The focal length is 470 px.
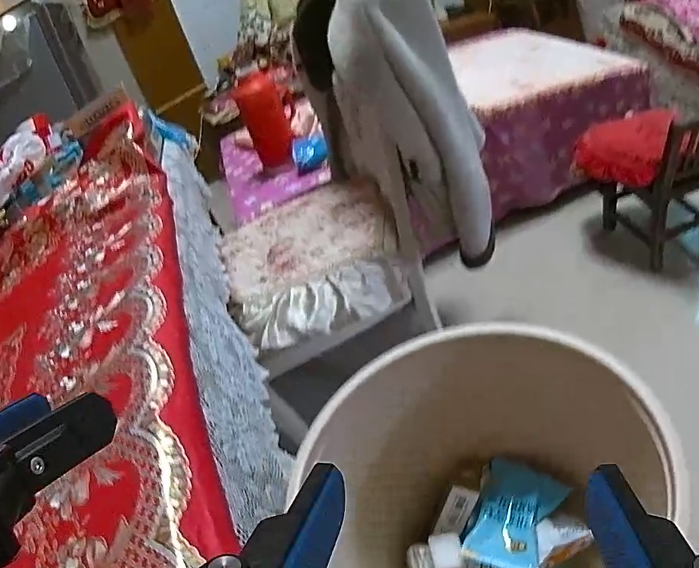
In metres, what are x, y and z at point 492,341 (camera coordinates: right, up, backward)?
(0.110, -0.044, -0.351)

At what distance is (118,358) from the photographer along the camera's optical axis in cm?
42.9

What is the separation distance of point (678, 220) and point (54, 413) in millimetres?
1619

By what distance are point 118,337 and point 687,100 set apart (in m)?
2.37

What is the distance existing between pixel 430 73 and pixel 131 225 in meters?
0.50

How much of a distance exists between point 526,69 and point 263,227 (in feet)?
3.72

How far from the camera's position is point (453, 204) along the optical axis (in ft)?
2.54

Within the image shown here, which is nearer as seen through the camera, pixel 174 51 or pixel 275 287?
pixel 275 287

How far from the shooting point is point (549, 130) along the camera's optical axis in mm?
1399

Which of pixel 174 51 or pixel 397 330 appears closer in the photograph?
pixel 397 330

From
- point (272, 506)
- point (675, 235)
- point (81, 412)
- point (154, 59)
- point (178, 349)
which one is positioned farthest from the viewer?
point (154, 59)

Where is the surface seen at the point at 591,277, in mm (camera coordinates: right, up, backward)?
(712, 35, -1270)

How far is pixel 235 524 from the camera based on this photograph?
0.966 feet

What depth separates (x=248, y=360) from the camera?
640 millimetres

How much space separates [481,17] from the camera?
275.6 cm

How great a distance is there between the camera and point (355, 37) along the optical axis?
0.59 metres

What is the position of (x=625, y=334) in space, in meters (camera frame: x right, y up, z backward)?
(0.722, -0.120, -1.086)

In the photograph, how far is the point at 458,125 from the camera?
0.70 metres

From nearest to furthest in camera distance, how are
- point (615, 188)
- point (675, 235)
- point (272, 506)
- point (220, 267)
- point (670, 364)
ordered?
1. point (272, 506)
2. point (220, 267)
3. point (670, 364)
4. point (675, 235)
5. point (615, 188)

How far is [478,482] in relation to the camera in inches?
16.72

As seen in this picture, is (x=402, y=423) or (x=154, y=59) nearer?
(x=402, y=423)

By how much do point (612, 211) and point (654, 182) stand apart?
0.29 meters

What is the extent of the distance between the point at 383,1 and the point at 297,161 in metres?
0.77
